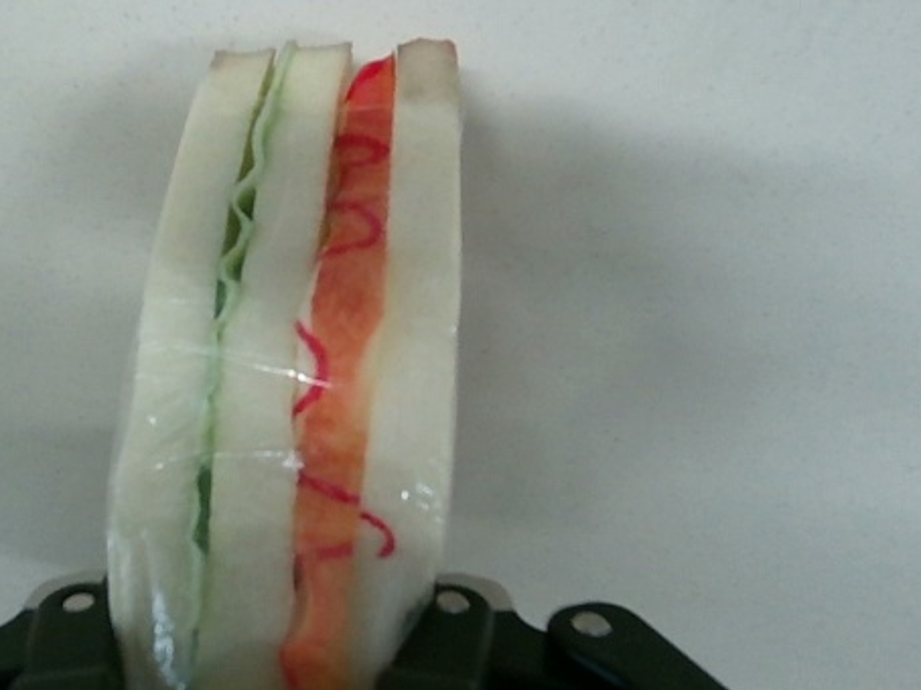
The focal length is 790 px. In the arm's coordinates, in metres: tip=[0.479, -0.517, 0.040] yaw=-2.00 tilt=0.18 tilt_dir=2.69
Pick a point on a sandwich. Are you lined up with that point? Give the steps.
Sandwich: at (301, 374)
Where the gripper would land: (295, 439)
Gap right in the picture: about 0.005 m
Gap up in the picture: about 0.055 m
Picture right, in the arm's axes = (cos(yaw), sin(yaw)) = (cos(-2.00), sin(-2.00)) = (-0.416, -0.909)
Picture up, in the arm's axes = (-sin(yaw), cos(yaw)) = (0.909, -0.416)
Move = gap right * picture right + gap up * picture up = 0.005 * (-0.416, -0.909) + 0.055 * (0.909, -0.416) = (0.048, -0.027) m
New position = tip + move = (0.479, -0.517) + (0.048, -0.027) = (0.527, -0.544) m
Distance to move = sqrt(0.048^2 + (-0.027)^2) = 0.055 m
Lined up (within 0.02 m)? 0.055 >= 0.02, so no
